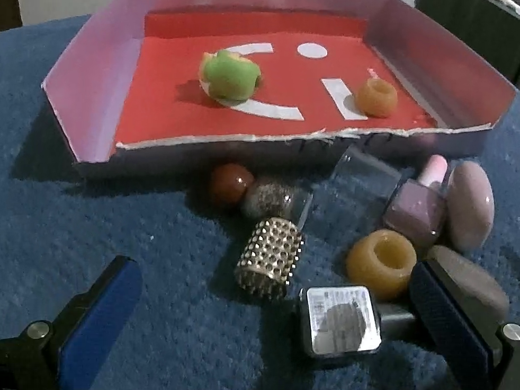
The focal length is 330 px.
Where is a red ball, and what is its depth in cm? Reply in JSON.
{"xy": [230, 184], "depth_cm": 16.2}
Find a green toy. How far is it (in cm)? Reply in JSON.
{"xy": [230, 77], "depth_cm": 22.9}
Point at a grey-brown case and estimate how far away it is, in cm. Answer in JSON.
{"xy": [470, 280], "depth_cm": 13.6}
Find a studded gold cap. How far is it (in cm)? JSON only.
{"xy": [270, 257], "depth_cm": 13.5}
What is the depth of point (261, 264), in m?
0.13
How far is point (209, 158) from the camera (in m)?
0.17
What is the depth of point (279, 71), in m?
0.29
